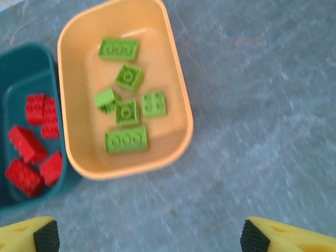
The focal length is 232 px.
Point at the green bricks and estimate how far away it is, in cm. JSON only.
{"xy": [126, 113], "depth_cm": 33.4}
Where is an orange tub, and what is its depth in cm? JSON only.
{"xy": [185, 107], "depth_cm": 26.6}
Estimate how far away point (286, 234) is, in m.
0.074
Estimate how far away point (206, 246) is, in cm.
29.0
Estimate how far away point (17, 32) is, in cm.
45.6
